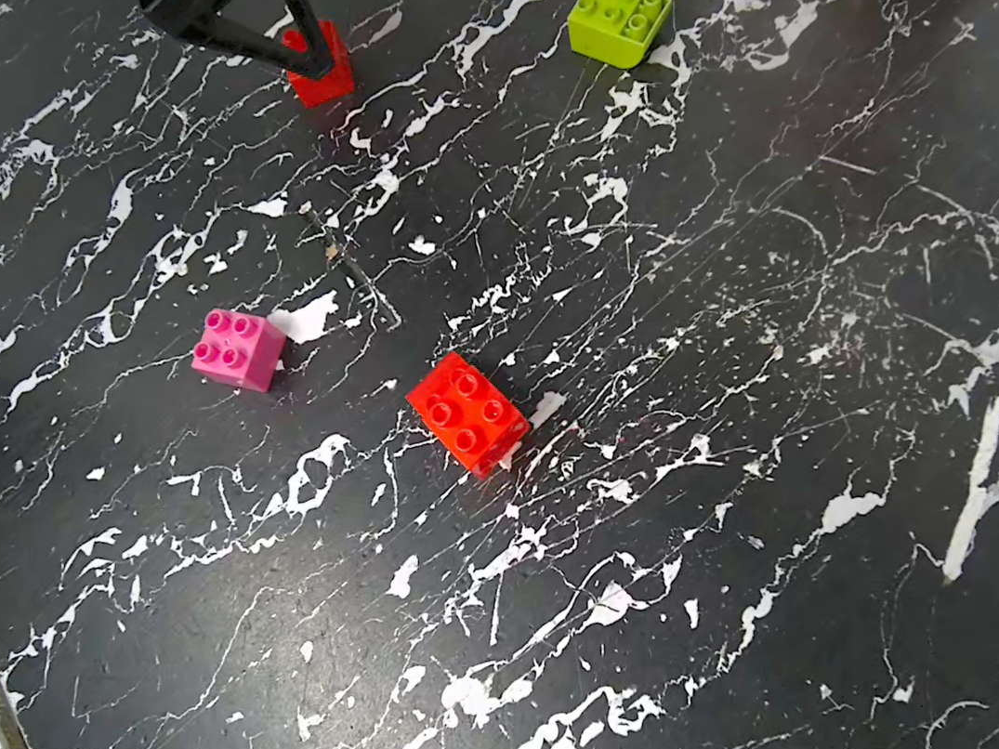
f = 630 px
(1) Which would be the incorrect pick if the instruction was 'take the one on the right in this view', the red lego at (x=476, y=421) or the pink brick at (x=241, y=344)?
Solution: The pink brick
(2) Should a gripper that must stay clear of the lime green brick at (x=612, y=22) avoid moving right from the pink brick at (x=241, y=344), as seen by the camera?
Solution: Yes
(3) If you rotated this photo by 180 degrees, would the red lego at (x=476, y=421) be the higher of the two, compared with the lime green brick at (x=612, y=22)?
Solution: Yes
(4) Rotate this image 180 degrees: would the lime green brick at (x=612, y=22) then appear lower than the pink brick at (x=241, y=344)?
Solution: Yes
